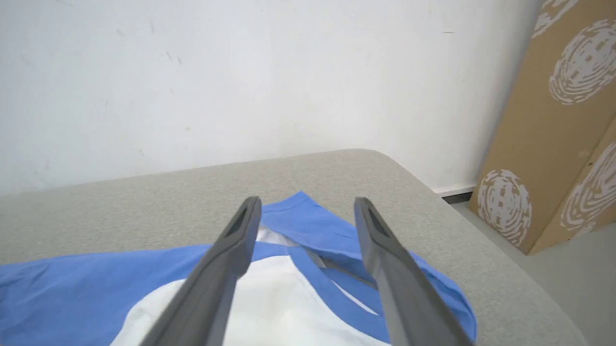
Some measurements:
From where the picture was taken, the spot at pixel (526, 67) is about 62.4 centimeters away.
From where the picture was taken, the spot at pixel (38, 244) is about 29.9 centimeters away.
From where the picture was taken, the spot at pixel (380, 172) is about 47.6 centimeters away.
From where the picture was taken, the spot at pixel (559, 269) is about 64.2 centimeters away.
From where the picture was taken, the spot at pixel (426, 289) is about 6.4 centimeters away.
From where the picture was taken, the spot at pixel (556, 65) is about 55.4 centimeters away.
